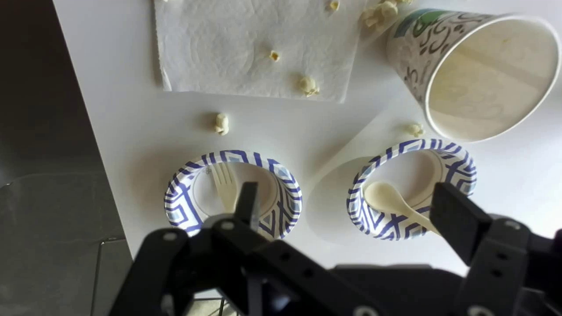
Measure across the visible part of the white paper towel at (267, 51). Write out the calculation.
Physical span ≈ 18.2 cm
Opposite edges: (159, 51), (355, 51)
Apparent span = 355 − 159 = 196 px
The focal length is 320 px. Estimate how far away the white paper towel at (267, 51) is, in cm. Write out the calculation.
Depth = focal length × physical span / apparent span = 320 × 18.2 / 196 = 29.7 cm
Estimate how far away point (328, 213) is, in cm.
43.0
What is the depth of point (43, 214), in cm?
123.9
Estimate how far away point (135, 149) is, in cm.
34.9
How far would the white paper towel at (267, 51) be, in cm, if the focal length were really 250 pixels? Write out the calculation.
Depth = focal length × physical span / apparent span = 250 × 18.2 / 196 = 23.2 cm
